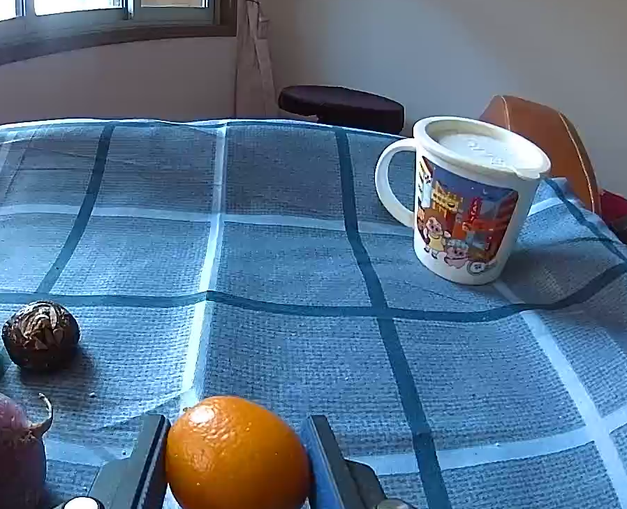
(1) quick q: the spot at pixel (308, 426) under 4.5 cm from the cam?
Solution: no
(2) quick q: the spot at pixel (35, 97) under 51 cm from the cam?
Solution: no
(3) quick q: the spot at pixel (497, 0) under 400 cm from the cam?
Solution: yes
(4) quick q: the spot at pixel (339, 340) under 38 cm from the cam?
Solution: yes
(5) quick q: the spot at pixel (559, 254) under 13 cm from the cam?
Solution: no
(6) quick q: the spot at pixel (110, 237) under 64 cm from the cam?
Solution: yes
